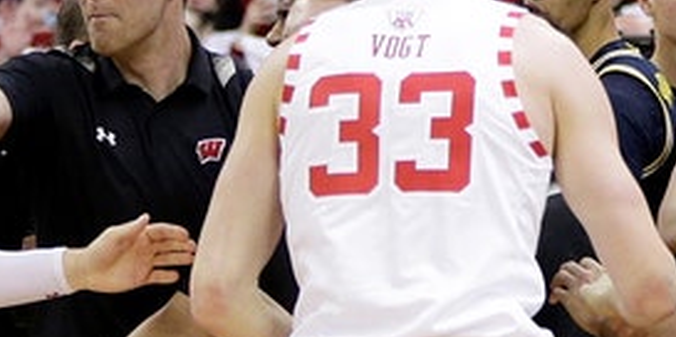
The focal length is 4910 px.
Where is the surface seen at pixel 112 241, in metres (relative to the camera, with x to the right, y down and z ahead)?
(-0.58, 0.19, 12.61)

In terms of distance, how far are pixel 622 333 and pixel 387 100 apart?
1.86 meters

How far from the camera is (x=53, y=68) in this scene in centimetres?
1419

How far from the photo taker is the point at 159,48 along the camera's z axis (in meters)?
14.2

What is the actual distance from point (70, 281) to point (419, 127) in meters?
2.29

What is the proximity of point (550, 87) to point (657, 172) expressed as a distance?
5486mm

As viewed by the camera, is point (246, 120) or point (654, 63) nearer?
point (246, 120)

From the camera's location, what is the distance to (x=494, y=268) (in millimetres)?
10695

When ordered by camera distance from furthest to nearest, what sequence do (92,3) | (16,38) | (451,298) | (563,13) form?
(16,38) > (563,13) > (92,3) > (451,298)

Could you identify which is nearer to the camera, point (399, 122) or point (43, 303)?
point (399, 122)

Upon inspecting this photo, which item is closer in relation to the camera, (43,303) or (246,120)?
(246,120)

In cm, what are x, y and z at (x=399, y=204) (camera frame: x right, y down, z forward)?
(14, 8, 1074)

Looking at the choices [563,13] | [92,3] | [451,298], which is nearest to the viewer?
[451,298]

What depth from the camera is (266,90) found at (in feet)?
36.9

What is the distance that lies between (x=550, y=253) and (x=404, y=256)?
2.50 meters

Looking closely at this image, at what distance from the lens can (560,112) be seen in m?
10.9

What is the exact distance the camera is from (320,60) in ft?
36.1

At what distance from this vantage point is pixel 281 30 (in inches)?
589

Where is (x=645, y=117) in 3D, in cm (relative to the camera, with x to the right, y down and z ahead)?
(98, -16, 1568)

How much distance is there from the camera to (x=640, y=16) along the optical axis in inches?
982

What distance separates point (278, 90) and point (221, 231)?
377 mm

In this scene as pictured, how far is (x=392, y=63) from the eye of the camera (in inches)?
428

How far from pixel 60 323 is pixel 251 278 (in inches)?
120
